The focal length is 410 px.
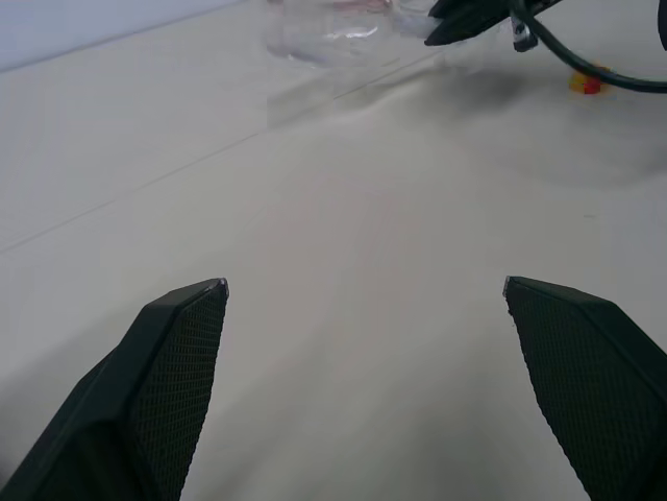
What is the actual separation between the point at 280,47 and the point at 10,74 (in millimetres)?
337

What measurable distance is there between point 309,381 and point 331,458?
0.100 ft

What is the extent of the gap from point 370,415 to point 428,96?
0.930ft

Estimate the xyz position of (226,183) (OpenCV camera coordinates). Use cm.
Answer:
(-7.5, -4.8, 28.3)

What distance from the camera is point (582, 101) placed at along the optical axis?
1.033ft

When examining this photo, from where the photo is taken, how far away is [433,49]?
42.4 cm

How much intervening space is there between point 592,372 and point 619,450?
0.040 feet

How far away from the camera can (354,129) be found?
319 mm

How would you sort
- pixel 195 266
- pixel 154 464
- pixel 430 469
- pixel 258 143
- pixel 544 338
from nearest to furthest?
pixel 154 464 → pixel 544 338 → pixel 430 469 → pixel 195 266 → pixel 258 143

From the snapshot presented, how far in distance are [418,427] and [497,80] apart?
1.052 ft

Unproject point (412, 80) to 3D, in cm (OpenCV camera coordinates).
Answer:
(6.9, -15.7, 37.3)

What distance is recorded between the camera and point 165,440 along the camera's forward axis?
0.214 feet

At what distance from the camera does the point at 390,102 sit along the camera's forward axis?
0.35 metres

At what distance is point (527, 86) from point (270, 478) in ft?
1.15

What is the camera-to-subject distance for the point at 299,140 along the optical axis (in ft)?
1.04

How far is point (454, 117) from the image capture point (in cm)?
31.9

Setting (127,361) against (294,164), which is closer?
(127,361)

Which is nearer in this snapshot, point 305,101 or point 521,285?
point 521,285

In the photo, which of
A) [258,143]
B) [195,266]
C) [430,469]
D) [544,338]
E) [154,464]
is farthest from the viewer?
[258,143]

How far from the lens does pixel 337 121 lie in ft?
1.09

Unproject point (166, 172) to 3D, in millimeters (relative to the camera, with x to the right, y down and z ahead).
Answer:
(-124, -59, 299)

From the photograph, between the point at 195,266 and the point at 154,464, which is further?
the point at 195,266

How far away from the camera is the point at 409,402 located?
148 millimetres
